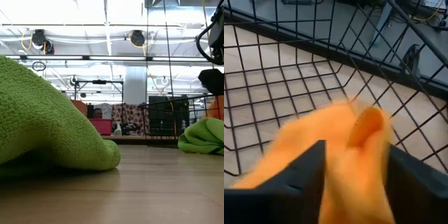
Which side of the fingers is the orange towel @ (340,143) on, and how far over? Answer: left by 0.8 cm
